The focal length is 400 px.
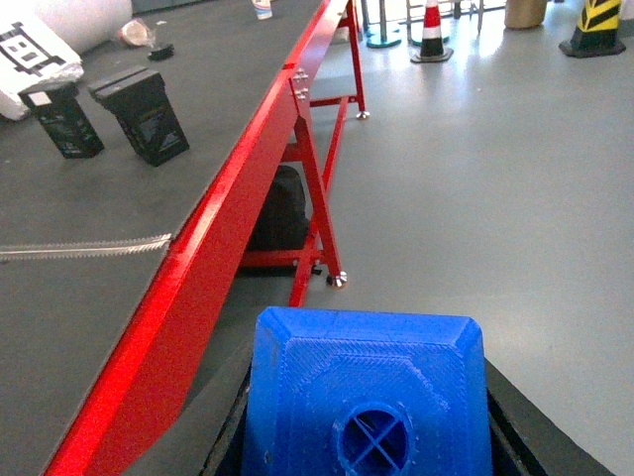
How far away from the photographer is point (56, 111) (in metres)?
0.689

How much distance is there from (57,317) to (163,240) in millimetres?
144

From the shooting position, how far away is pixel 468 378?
6.6 cm

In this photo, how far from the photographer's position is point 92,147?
747 mm

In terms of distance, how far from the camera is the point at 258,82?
3.056ft

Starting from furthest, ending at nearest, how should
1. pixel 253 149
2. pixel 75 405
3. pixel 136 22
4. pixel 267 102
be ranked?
pixel 136 22
pixel 267 102
pixel 253 149
pixel 75 405

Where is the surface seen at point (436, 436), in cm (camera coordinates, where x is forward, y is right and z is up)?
(6.4, 1.8, -3.1)

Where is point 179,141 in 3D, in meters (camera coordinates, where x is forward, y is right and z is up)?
(0.692, -0.255, 0.184)

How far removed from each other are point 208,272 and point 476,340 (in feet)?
1.552

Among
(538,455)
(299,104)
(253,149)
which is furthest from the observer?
(299,104)

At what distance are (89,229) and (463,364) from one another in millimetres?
617

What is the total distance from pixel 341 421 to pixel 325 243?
133.8cm

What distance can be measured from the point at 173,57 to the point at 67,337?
1.141 m

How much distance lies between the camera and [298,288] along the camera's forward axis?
4.403 ft

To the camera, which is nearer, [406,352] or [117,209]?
[406,352]

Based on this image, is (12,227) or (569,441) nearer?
(569,441)

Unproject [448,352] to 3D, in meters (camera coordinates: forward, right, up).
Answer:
(0.066, 0.020, -0.018)

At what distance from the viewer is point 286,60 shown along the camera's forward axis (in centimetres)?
103.4

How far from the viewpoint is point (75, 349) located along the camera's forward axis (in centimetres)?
39.9

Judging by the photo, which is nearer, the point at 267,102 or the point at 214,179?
the point at 214,179

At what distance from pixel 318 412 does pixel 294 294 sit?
1275mm

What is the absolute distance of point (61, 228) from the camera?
22.79 inches

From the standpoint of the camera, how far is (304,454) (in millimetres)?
65
